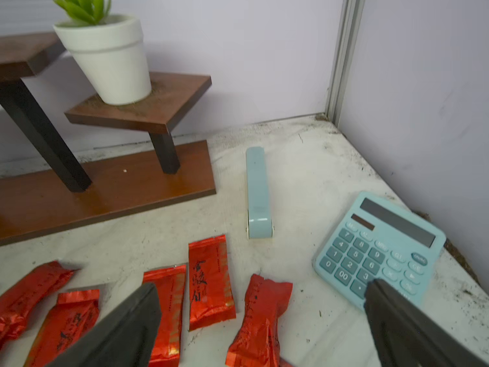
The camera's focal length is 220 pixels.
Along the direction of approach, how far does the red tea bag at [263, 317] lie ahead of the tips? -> Estimated 3.0 inches.
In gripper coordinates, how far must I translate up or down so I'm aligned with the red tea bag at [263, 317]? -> Move the gripper 5.7 inches down.
